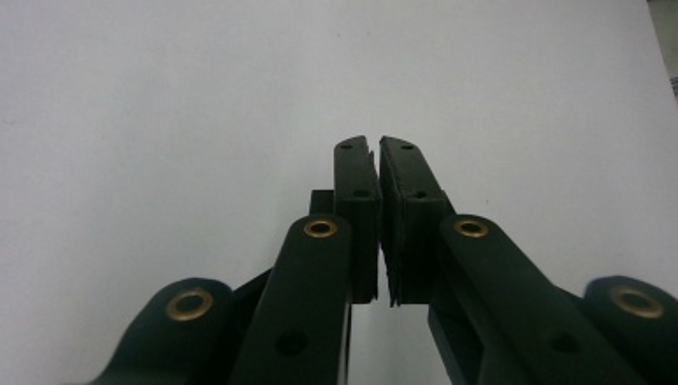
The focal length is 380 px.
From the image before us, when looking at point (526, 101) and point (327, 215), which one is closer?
point (327, 215)

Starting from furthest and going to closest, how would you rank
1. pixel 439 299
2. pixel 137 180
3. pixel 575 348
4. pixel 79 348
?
pixel 137 180, pixel 79 348, pixel 439 299, pixel 575 348

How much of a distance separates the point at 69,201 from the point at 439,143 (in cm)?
13.8

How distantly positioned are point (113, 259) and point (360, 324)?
0.085m

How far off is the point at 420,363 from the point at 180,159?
0.364 feet

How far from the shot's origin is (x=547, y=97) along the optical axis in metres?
0.165

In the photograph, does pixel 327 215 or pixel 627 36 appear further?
pixel 627 36

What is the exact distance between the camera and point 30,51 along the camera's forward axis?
159 millimetres

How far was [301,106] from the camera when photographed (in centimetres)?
15.6

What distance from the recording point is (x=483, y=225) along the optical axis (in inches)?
2.98

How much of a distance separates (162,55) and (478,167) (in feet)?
0.458

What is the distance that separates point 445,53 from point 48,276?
175 millimetres

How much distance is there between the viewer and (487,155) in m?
0.152

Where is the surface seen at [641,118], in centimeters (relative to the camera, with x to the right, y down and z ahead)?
(13.5, -3.3, 16.4)

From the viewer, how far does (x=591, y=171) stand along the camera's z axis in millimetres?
152

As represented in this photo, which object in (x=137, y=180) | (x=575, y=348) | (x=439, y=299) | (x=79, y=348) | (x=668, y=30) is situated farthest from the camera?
(x=668, y=30)

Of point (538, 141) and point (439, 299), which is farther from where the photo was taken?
point (538, 141)

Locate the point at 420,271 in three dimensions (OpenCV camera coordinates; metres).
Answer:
(0.018, 0.017, 0.082)

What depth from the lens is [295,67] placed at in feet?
0.536

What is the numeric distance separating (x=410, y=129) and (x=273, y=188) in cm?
6.0

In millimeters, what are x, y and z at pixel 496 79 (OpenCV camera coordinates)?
(70, -50, 167)

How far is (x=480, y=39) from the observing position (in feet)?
0.578

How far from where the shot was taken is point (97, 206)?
0.135 metres
